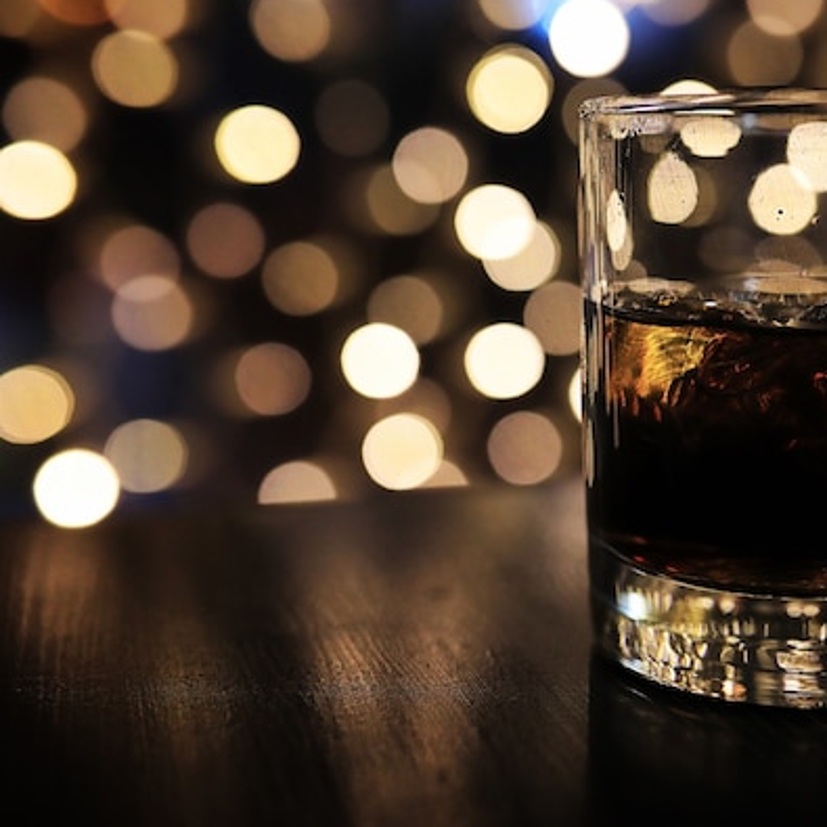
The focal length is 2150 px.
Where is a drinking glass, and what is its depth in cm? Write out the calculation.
Pixel: (811, 386)
Edge pixels: (798, 704), (819, 93)
Apparent size = sqrt((819 - 798)^2 + (704 - 93)^2) = 611 px
Real size ≈ 10.7 cm
Depth = focal length * real size / apparent size = 2150 * 10.7 / 611 = 37.7 cm
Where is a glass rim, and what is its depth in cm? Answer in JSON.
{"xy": [813, 101], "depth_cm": 36.9}
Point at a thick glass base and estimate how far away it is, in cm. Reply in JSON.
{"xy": [807, 639], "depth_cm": 36.7}
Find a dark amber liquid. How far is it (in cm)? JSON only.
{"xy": [807, 451], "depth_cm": 37.0}
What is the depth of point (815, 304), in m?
0.375
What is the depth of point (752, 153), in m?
0.377
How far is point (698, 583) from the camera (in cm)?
37.5
